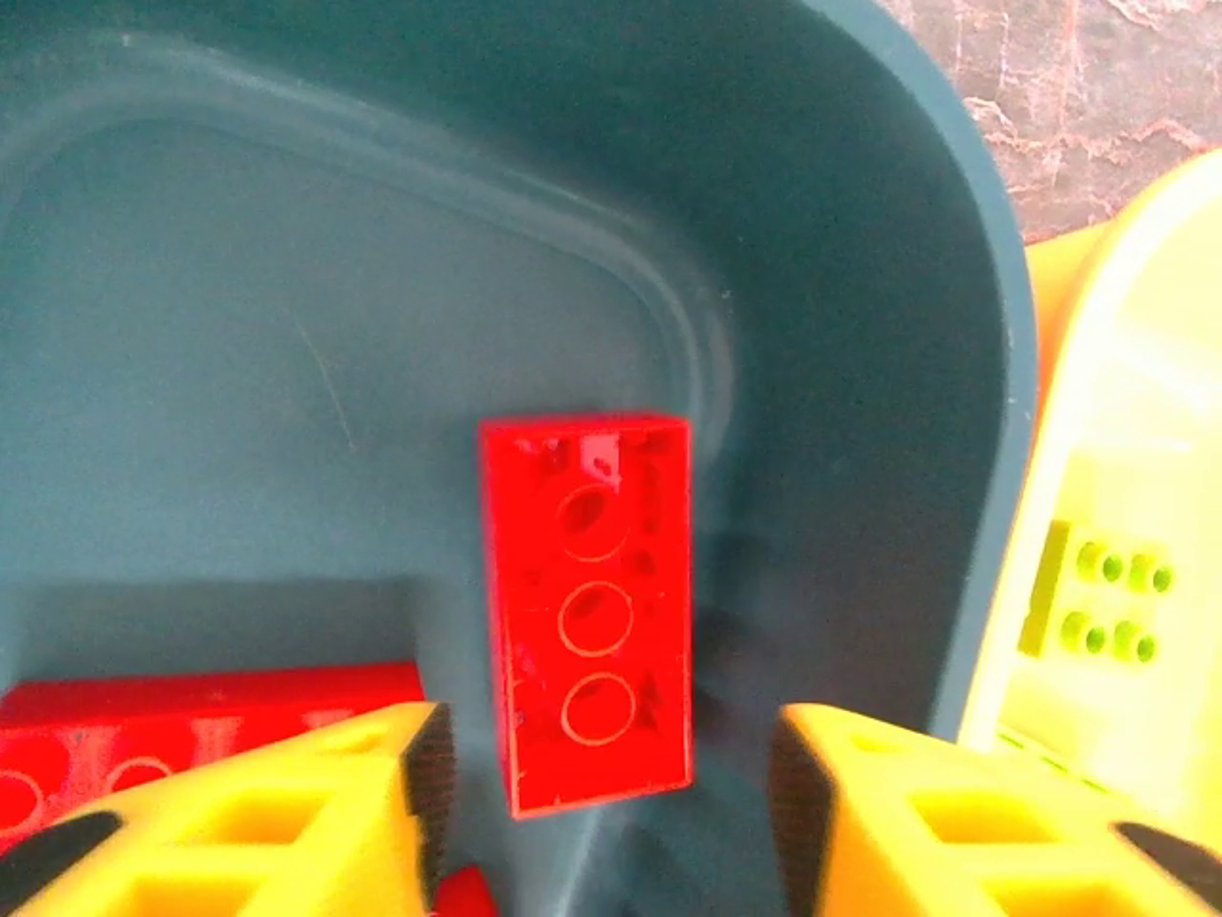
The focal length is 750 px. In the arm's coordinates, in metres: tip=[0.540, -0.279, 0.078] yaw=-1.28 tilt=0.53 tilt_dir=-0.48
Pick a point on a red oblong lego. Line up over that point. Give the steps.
Red oblong lego: pixel (581, 610)
Where the gripper would land: (541, 659)
Error right in the picture ≈ 0.006 m
Error up in the picture ≈ 0.007 m
Picture right, in the arm's axes = (cos(yaw), sin(yaw)) = (cos(-1.28), sin(-1.28)) = (0.287, -0.958)
Picture up, in the arm's axes = (-sin(yaw), cos(yaw)) = (0.958, 0.287)
Move = error right × picture right + error up × picture up = 0.006 × (0.287, -0.958) + 0.007 × (0.958, 0.287) = (0.008, -0.004) m
New position = tip + move = (0.540, -0.279) + (0.008, -0.004) = (0.548, -0.283) m
Distance to move = √(0.008² + (-0.004)²) = 0.009 m
Lined up already (within 0.02 m)? 0.009 < 0.02, so yes
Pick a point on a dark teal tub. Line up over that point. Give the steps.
Dark teal tub: pixel (898, 381)
Where the gripper would land: (541, 659)
Error right in the picture ≈ 0.050 m
Error up in the picture ≈ 0.044 m
Picture right, in the arm's axes = (cos(yaw), sin(yaw)) = (cos(-1.28), sin(-1.28)) = (0.287, -0.958)
Picture up, in the arm's axes = (-sin(yaw), cos(yaw)) = (0.958, 0.287)
Move = error right × picture right + error up × picture up = 0.050 × (0.287, -0.958) + 0.044 × (0.958, 0.287) = (0.057, -0.035) m
New position = tip + move = (0.540, -0.279) + (0.057, -0.035) = (0.597, -0.314) m
Distance to move = √(0.057² + (-0.035)²) = 0.067 m
Lined up already (within 0.02 m)? 0.067 ≥ 0.02, so no
